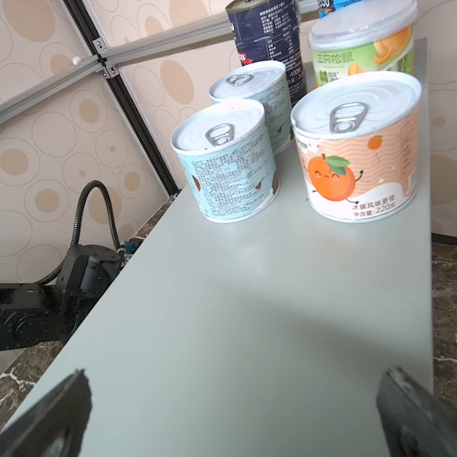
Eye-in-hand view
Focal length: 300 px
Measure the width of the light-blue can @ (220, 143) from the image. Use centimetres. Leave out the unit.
6.7
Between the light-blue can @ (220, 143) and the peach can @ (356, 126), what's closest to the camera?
peach can
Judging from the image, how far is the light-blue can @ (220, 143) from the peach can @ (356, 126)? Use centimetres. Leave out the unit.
8.8
